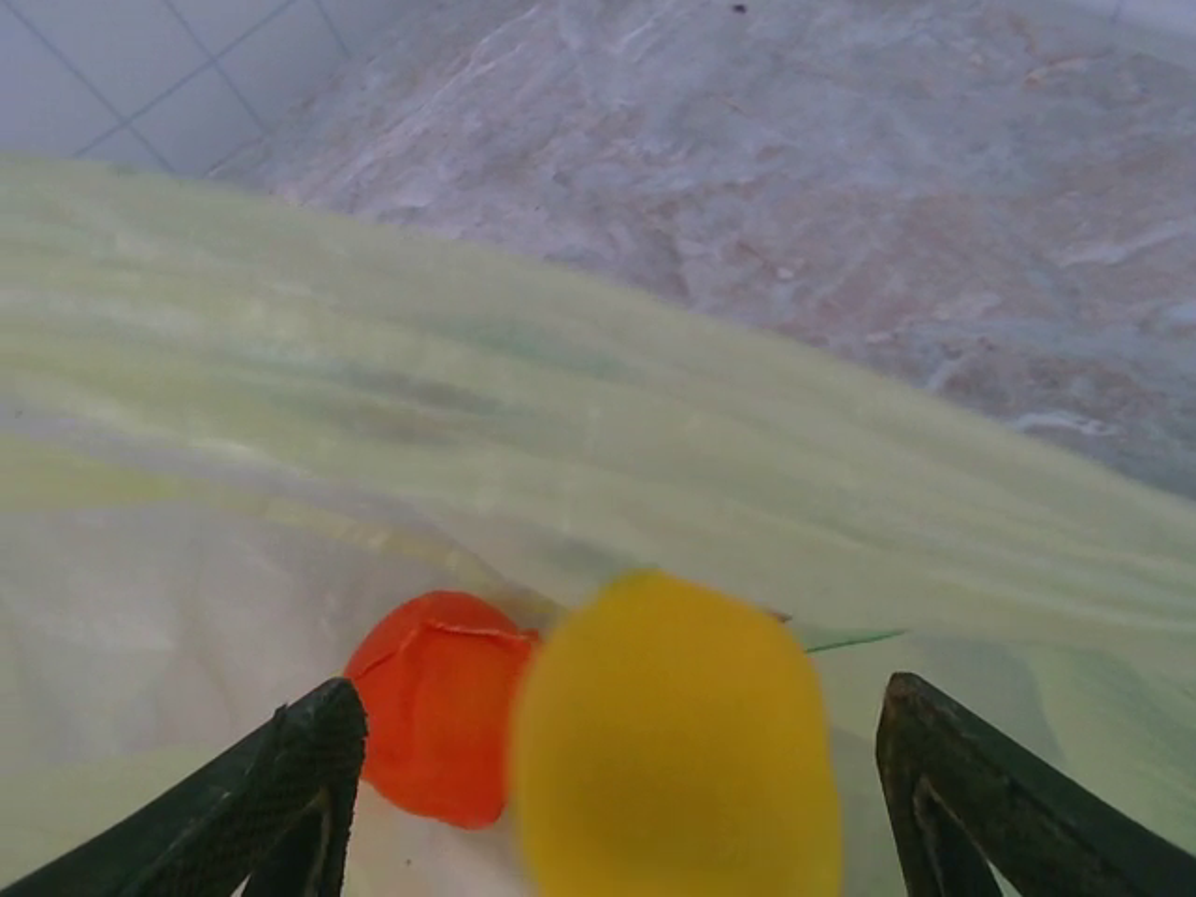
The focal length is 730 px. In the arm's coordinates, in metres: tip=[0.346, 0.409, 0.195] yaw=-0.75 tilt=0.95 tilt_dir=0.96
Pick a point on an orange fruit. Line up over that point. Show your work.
Orange fruit: pixel (434, 701)
Spot straight below the gripper: (722, 788)
Gap right in the image ≈ -0.081 m
Gap up in the image ≈ 0.022 m
Image right, in the arm's axes = (cos(yaw), sin(yaw)) = (cos(-0.75), sin(-0.75)) = (0.732, -0.682)
Image up, in the arm's axes = (-sin(yaw), cos(yaw)) = (0.682, 0.732)
Move = gap right * image right + gap up * image up = -0.081 * (0.732, -0.682) + 0.022 * (0.682, 0.732) = (-0.044, 0.071) m
New position = tip + move = (0.346, 0.409) + (-0.044, 0.071) = (0.302, 0.480) m
Length of the move = sqrt((-0.044)^2 + 0.071^2) = 0.084 m
Lined up before moving (within 0.02 m)? 0.084 >= 0.02, so no
